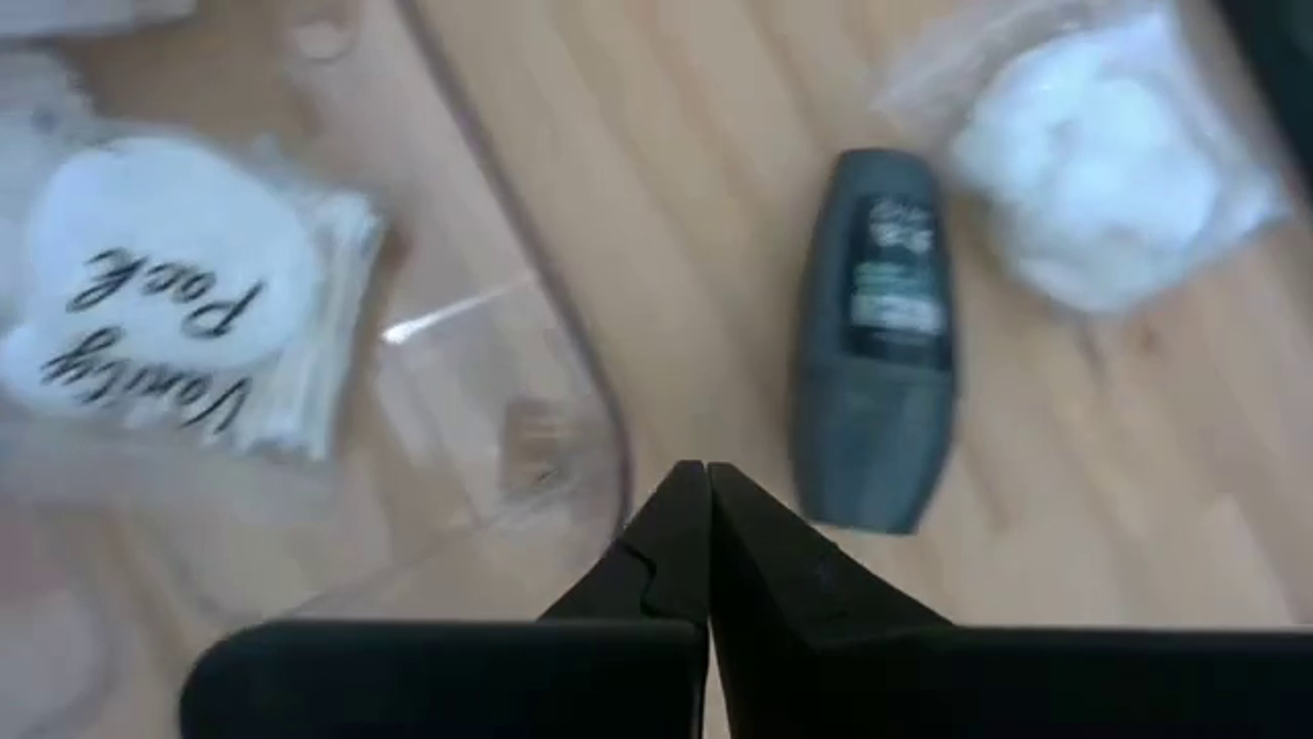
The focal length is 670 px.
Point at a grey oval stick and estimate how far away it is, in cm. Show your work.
Position in the image: (881, 370)
Edges: (868, 530), (881, 150)
Span in pixels = √((881 - 868)² + (530 - 150)²) = 380 px
Physical span ≈ 10.7 cm
Distance from the camera = focal length × physical span / span in pixels = 670 × 10.7 / 380 = 18.9 cm
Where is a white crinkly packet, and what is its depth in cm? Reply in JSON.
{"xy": [1119, 152], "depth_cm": 19.2}
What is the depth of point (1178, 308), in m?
0.211
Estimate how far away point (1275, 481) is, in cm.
21.2
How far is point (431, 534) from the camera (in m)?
0.210
